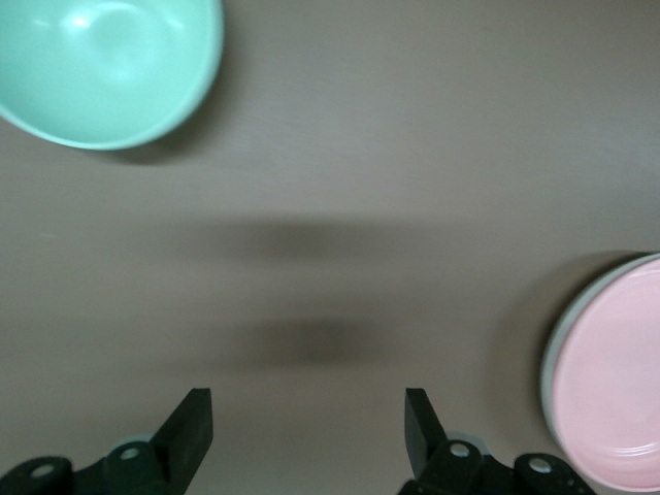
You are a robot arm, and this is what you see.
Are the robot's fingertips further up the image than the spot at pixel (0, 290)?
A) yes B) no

B

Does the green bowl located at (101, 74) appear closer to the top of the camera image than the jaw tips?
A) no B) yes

B

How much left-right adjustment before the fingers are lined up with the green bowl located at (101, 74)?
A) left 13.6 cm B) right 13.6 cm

A

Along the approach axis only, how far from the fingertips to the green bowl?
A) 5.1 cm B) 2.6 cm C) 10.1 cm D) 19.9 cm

C

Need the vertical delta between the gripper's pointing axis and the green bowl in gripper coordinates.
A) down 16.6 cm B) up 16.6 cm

B

